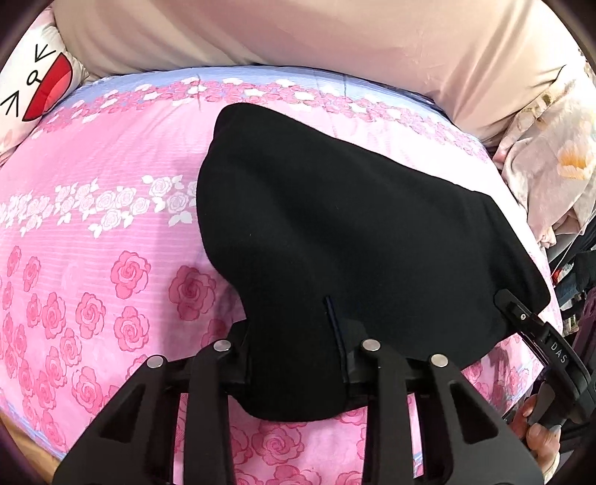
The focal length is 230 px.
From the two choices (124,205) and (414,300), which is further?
(124,205)

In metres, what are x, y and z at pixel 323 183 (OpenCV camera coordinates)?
(0.018, -0.040, 0.153)

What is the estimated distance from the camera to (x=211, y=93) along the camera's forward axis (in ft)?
1.004

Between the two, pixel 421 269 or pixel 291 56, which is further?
pixel 291 56

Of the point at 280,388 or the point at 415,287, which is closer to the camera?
the point at 280,388

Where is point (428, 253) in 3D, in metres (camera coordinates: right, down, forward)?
(0.099, 0.008, 0.151)

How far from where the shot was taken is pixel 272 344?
0.303 ft

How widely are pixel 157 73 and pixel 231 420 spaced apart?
613mm

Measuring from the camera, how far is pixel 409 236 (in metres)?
0.153

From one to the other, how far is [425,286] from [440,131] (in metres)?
0.483

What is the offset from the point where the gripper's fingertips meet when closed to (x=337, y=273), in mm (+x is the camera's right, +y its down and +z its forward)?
(25, -16, 5)

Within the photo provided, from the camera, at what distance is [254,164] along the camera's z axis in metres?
0.150

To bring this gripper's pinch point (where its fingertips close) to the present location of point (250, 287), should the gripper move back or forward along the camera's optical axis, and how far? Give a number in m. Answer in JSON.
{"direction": "back", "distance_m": 0.018}

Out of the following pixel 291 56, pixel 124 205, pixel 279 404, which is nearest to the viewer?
pixel 279 404

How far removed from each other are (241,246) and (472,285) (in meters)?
0.183

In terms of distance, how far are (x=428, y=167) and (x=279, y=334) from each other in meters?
0.342

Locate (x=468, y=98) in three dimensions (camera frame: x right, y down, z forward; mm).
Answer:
(448, -375, 382)

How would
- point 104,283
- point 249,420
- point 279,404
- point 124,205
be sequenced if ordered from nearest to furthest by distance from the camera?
point 279,404 → point 249,420 → point 104,283 → point 124,205

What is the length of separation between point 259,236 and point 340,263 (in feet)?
0.169

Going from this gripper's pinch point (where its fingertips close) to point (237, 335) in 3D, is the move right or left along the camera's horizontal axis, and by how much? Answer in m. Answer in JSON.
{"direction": "left", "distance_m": 0.024}

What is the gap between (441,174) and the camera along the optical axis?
0.309 m

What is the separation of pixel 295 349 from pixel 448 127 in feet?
2.119

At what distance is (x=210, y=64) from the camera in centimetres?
36.6

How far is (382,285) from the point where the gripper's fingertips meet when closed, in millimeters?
55

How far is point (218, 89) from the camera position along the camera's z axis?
31.7 cm

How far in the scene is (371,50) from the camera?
1.051ft

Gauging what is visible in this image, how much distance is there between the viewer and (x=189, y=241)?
165mm
